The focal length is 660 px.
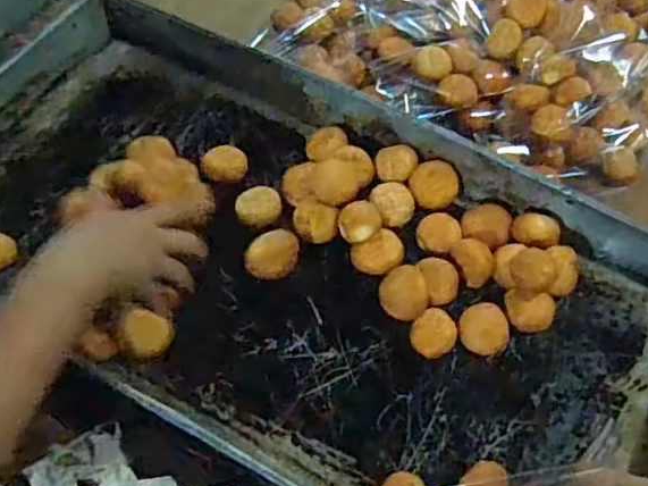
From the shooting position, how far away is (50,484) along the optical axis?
0.635 meters

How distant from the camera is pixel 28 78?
859mm

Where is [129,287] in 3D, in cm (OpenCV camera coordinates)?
(-17.7, 4.1, 65.5)

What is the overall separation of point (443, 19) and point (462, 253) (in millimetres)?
345

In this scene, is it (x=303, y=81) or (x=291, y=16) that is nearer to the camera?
(x=303, y=81)

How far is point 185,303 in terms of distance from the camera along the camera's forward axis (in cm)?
68.9

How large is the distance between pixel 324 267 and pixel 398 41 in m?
0.344

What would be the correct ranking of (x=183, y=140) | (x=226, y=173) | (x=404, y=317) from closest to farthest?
(x=404, y=317) → (x=226, y=173) → (x=183, y=140)

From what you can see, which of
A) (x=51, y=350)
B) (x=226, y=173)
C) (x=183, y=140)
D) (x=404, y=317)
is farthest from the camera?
(x=183, y=140)

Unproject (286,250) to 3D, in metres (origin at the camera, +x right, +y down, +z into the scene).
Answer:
(-0.035, 0.007, 0.685)

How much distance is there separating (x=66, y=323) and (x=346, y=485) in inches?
11.09

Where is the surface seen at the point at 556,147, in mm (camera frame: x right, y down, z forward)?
(275, -113, 752)

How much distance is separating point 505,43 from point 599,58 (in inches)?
4.66

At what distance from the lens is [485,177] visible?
715mm

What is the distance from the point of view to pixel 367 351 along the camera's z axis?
0.668 metres

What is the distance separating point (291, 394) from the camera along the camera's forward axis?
0.659 m

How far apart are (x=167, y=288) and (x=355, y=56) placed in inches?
15.70

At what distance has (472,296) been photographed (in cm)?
69.7

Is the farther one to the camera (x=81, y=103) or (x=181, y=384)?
(x=81, y=103)

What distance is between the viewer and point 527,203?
69.9cm

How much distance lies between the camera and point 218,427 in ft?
2.113

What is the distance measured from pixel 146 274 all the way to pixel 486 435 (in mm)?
357

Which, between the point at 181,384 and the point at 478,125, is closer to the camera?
the point at 181,384
